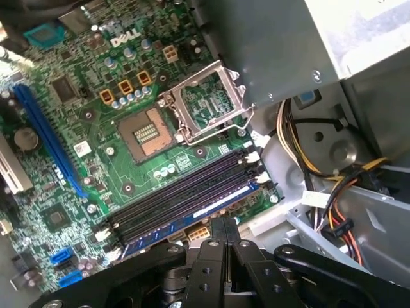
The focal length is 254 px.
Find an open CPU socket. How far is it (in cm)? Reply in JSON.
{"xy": [148, 131], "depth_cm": 23.1}
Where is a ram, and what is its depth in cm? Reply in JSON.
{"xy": [191, 215], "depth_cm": 22.2}
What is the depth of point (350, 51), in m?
0.10
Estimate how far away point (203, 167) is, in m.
0.23
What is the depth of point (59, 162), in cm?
22.0
